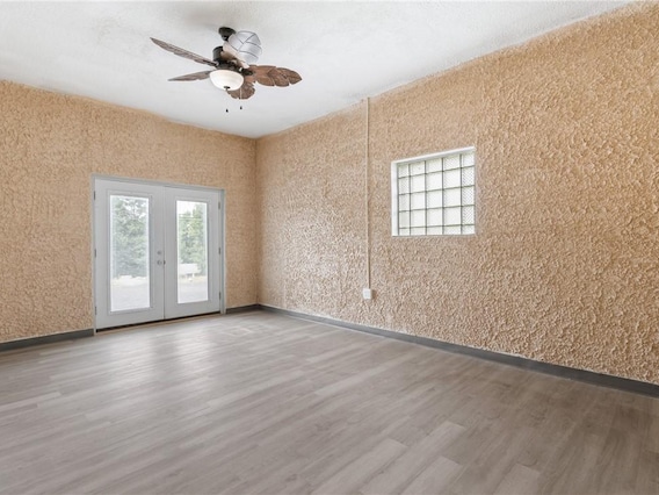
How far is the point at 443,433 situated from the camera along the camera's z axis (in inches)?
82.4

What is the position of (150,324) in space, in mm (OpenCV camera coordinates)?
(-2493, 1071, 4809)

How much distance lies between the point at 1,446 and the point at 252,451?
4.55 feet

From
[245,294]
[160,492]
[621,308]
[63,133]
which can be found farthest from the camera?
[245,294]

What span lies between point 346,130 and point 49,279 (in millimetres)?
3998

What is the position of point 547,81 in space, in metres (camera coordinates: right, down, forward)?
(1.84, -1.40, 3.09)

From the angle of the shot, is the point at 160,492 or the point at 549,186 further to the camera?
the point at 549,186

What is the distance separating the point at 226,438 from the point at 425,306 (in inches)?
99.7

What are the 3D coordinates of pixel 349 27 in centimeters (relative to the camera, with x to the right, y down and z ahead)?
(16, -179, 289)

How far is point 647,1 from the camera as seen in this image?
2.66 meters

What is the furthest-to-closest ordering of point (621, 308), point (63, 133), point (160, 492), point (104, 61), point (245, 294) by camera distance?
point (245, 294), point (63, 133), point (104, 61), point (621, 308), point (160, 492)

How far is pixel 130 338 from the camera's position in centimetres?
413

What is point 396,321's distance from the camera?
414 cm

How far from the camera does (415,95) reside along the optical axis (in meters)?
3.95

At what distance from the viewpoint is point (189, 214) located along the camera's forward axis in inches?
208

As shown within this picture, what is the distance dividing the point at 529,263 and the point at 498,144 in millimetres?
1119

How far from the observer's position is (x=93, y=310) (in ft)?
14.1

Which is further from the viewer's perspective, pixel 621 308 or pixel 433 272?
pixel 433 272

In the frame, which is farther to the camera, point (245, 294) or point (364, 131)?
point (245, 294)

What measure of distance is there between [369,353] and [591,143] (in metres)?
2.61

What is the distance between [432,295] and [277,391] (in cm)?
197

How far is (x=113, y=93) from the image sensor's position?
4.04 meters

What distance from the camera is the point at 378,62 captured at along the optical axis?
3.49 meters
